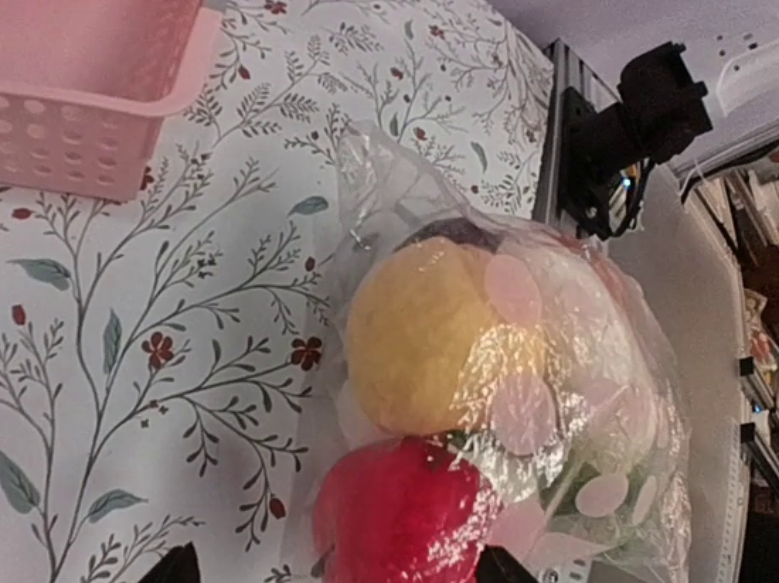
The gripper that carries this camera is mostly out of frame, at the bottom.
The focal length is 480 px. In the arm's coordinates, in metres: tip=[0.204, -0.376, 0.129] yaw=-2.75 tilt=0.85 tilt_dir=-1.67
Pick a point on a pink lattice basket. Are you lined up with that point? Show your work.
Pink lattice basket: pixel (47, 92)
Going straight down, the gripper lands at: (207, 514)
Offset right in the picture: about -0.087 m
Offset up in the picture: about 0.135 m
Picture right, in the arm's axes = (cos(yaw), sin(yaw)) = (cos(-2.75), sin(-2.75)) = (-0.924, -0.382)
Picture up, in the arm's axes = (-sin(yaw), cos(yaw)) = (0.382, -0.924)
Move = offset right * picture right + offset up * picture up = -0.087 * (-0.924, -0.382) + 0.135 * (0.382, -0.924) = (0.132, -0.092) m
Goal = tip + move = (0.204, -0.376) + (0.132, -0.092) = (0.336, -0.468) m
Distance to move = sqrt(0.132^2 + (-0.092)^2) = 0.161 m
Lined up (within 0.02 m)? 0.161 >= 0.02, so no
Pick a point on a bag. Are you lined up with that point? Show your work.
Bag: pixel (497, 408)
Going straight down, the gripper lands at: (207, 514)
Offset right in the picture: about 0.059 m
Offset up in the picture: about 0.039 m
Picture right, in the arm's axes = (cos(yaw), sin(yaw)) = (cos(-2.75), sin(-2.75)) = (-0.924, -0.382)
Picture up, in the arm's axes = (-sin(yaw), cos(yaw)) = (0.382, -0.924)
Move = offset right * picture right + offset up * picture up = 0.059 * (-0.924, -0.382) + 0.039 * (0.382, -0.924) = (-0.040, -0.059) m
Goal = tip + move = (0.204, -0.376) + (-0.040, -0.059) = (0.164, -0.435) m
Distance to move = sqrt((-0.040)^2 + (-0.059)^2) = 0.071 m
Lined up (within 0.02 m)? 0.071 >= 0.02, so no
